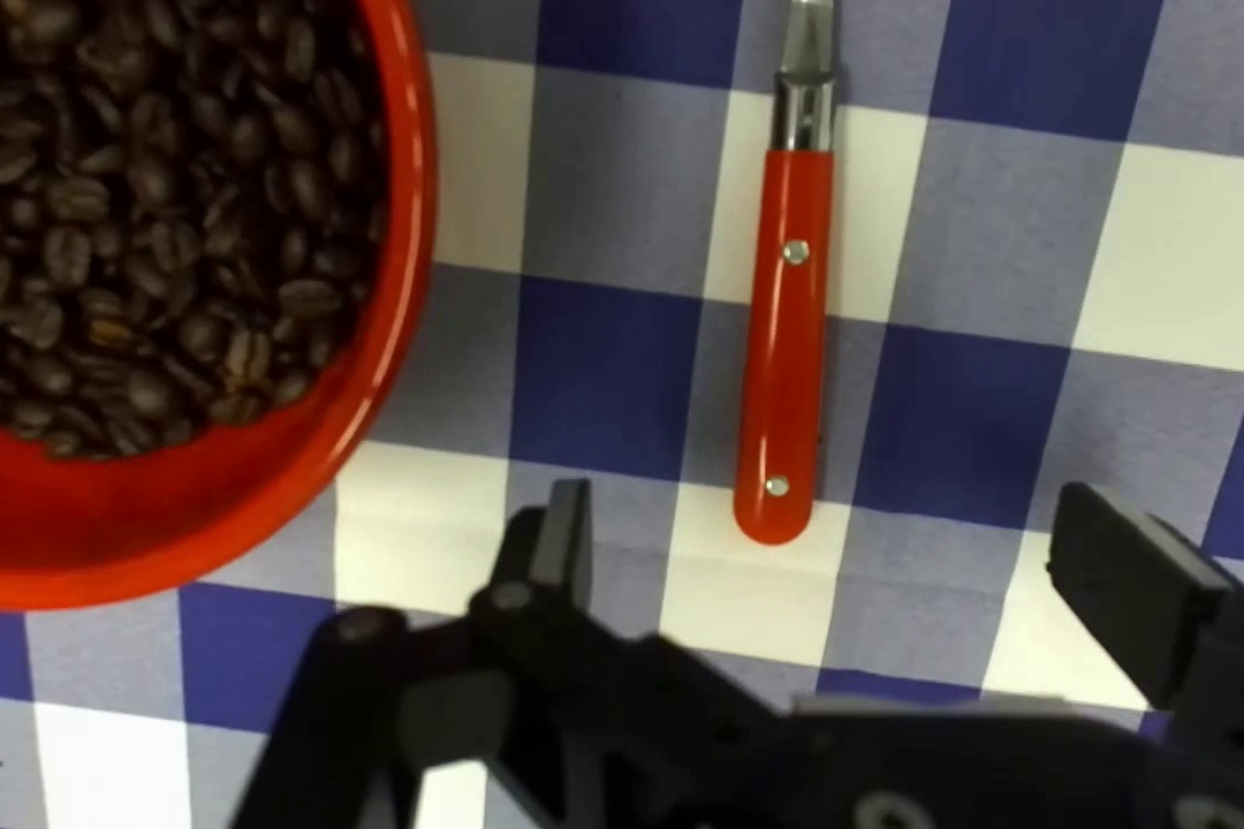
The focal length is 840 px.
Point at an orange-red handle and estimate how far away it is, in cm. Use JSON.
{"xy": [789, 289], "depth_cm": 17.4}
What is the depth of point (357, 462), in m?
0.20
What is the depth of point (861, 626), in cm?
20.6
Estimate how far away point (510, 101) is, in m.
0.17
